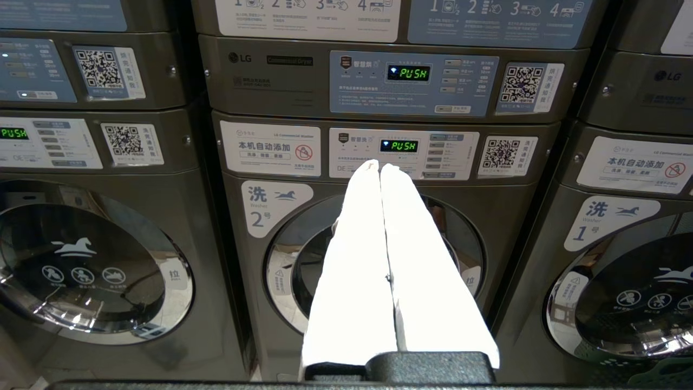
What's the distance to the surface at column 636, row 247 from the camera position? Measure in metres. 0.79 m
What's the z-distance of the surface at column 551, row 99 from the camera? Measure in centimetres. 64 cm
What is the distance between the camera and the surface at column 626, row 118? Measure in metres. 0.64 m
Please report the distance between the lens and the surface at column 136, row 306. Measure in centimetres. 96 cm
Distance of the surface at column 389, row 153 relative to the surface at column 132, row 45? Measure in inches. 19 in
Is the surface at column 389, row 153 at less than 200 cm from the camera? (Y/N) Y
